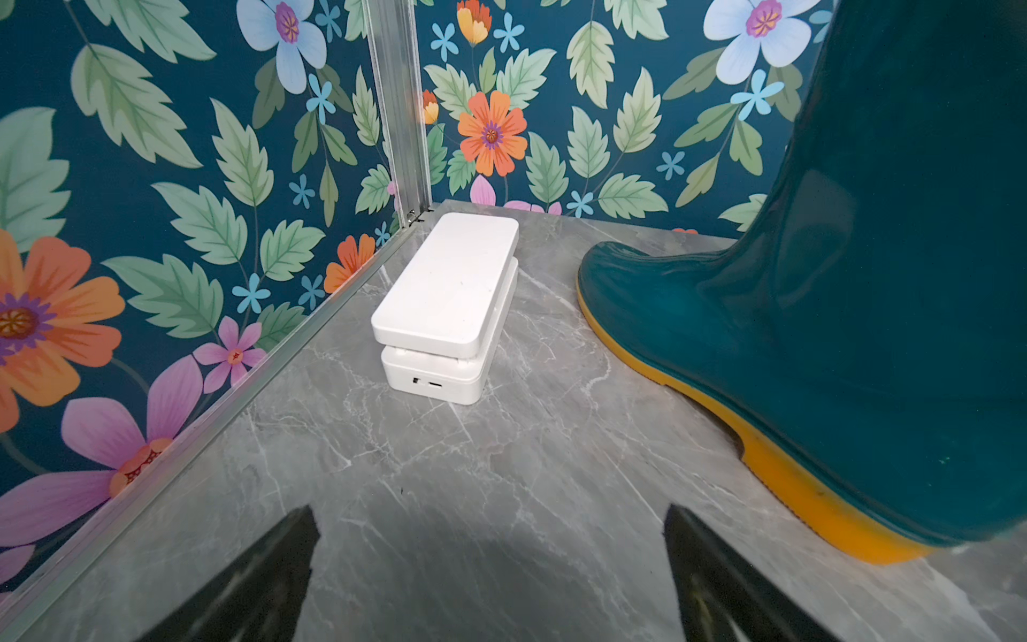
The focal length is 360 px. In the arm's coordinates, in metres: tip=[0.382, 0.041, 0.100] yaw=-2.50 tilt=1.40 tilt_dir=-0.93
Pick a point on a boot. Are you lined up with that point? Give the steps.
Boot: pixel (843, 335)
Spot straight below the gripper: (496, 635)
Error right in the image ≈ 0.148 m
Error up in the image ≈ 0.073 m
Image right, in the arm's axes = (cos(yaw), sin(yaw)) = (cos(-2.50), sin(-2.50)) = (-0.801, -0.598)
Image up, in the arm's axes = (-sin(yaw), cos(yaw)) = (0.598, -0.801)
Move = error right × image right + error up × image up = 0.148 × (-0.801, -0.598) + 0.073 × (0.598, -0.801) = (-0.075, -0.147) m
Goal = tip + move = (0.382, 0.041) + (-0.075, -0.147) = (0.307, -0.106) m
Length of the move = √((-0.075)² + (-0.147)²) = 0.165 m
Lined up (within 0.02 m)? 0.165 ≥ 0.02, so no
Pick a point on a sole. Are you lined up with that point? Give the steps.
Sole: pixel (836, 520)
Spot straight below the gripper: (496, 635)
Error right in the image ≈ 0.158 m
Error up in the image ≈ 0.036 m
Image right, in the arm's axes = (cos(yaw), sin(yaw)) = (cos(-2.50), sin(-2.50)) = (-0.801, -0.598)
Image up, in the arm's axes = (-sin(yaw), cos(yaw)) = (0.598, -0.801)
Move = error right × image right + error up × image up = 0.158 × (-0.801, -0.598) + 0.036 × (0.598, -0.801) = (-0.105, -0.123) m
Goal = tip + move = (0.382, 0.041) + (-0.105, -0.123) = (0.277, -0.082) m
Length of the move = √((-0.105)² + (-0.123)²) = 0.162 m
Lined up (within 0.02 m)? 0.162 ≥ 0.02, so no
